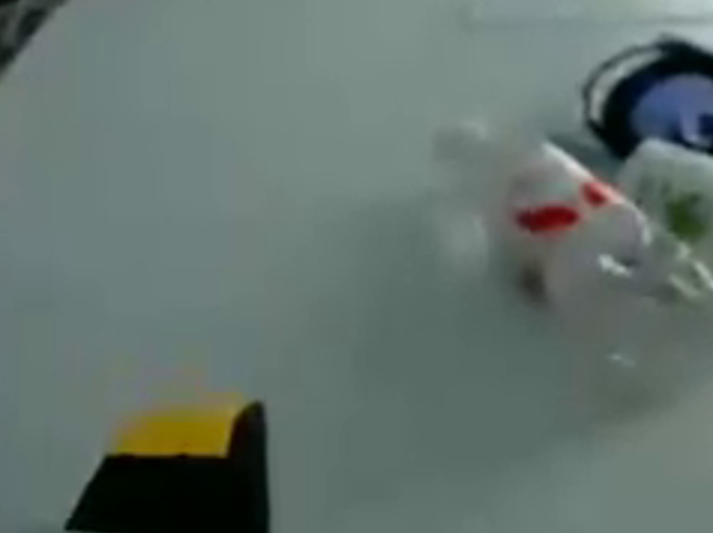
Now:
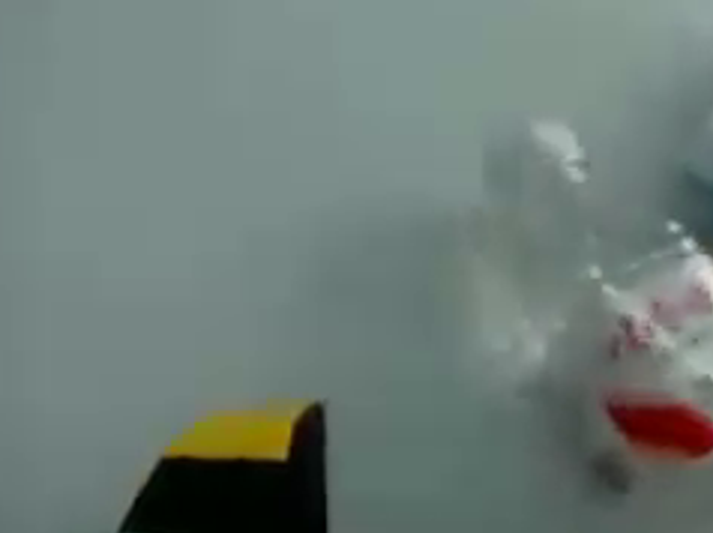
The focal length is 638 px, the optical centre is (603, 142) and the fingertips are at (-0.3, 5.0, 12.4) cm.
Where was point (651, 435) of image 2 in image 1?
[542, 224]
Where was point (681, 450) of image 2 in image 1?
[560, 225]
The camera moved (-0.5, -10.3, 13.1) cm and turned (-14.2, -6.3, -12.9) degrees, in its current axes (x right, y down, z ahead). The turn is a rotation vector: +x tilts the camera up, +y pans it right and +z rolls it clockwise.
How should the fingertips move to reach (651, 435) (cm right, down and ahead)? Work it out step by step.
In image 1: (542, 224)
Lens distortion: large, but it has little effect on this depth
Without the rotation = (542, 224) rotated by (14.2, 6.3, 12.9) degrees = (613, 58)
Parallax in y = 58 − 435 = -377 px
Pixels from centre = 58 − 142 = -84 px
Depth = (focal length × move down − pixels from centre × move ahead) / parallax = (638 × (-10.3) − (-84) × 13.1) / (-377) = (-6571.4 − (-1100.4)) / (-377) = -5471 / (-377) = 14.5 cm
Right of the camera ≈ 1.2 cm
Down from the camera ≈ 7.2 cm
Offset = (right, down, depth) − fingertips = (1.2, 7.2, 14.5) − (-0.3, 5.0, 12.4) = (1.5, 2.2, 2.1) cm
Between the fingers? no
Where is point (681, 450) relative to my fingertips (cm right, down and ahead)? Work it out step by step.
In image 1: (560, 225)
Lens distortion: large, but it has little effect on this depth
Without the rotation = (560, 225) rotated by (14.2, 6.3, 12.9) degrees = (630, 63)
Parallax in y = 63 − 450 = -387 px
Pixels from centre = 63 − 142 = -79 px
Depth = (focal length × move down − pixels from centre × move ahead) / parallax = (638 × (-10.3) − (-79) × 13.1) / (-387) = (-6571.4 − (-1034.9)) / (-387) = -5536.5 / (-387) = 14.3 cm
Right of the camera ≈ 1.9 cm
Down from the camera ≈ 7.6 cm
Offset = (right, down, depth) − fingertips = (1.9, 7.6, 14.3) − (-0.3, 5.0, 12.4) = (2.2, 2.6, 1.9) cm
Between the fingers? no
